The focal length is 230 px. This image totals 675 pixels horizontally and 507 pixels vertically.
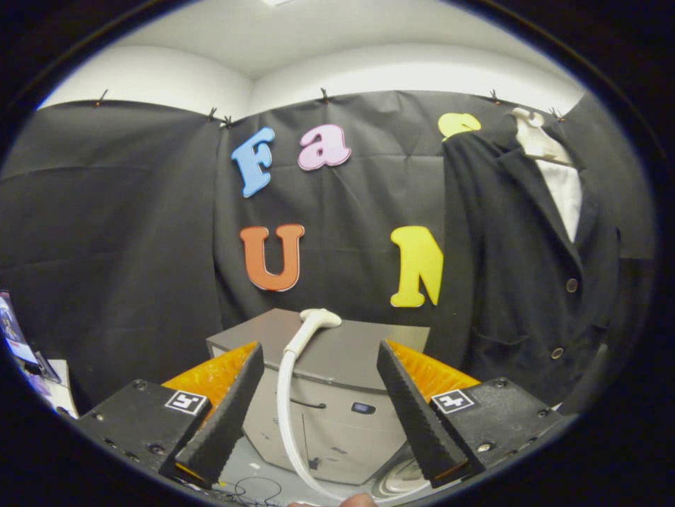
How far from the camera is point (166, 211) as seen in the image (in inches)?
26.04

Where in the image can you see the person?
[357, 501]

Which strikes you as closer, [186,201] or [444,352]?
[444,352]

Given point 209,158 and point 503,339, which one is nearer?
point 503,339

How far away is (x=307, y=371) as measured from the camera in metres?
0.343

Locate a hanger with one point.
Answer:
(535,138)

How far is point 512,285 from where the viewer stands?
23.4 centimetres

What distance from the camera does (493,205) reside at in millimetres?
256

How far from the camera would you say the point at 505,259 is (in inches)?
9.55

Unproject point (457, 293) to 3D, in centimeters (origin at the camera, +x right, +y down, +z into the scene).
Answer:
(16.6, 6.2, 27.7)

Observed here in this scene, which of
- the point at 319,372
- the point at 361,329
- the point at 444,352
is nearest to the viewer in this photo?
the point at 444,352

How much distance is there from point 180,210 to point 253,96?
40.13 inches

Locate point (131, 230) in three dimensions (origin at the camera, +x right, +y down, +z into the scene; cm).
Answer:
(-70.5, -9.5, 53.1)

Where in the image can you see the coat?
(521, 282)

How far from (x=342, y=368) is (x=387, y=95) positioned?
103.8 cm

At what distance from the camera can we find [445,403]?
0.061 meters

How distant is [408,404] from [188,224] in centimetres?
95.7

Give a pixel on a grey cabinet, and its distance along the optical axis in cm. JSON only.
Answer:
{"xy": [352, 345], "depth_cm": 45.0}

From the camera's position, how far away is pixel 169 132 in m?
0.586

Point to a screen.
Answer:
(12,327)

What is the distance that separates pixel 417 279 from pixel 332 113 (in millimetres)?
774

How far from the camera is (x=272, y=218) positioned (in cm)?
83.3
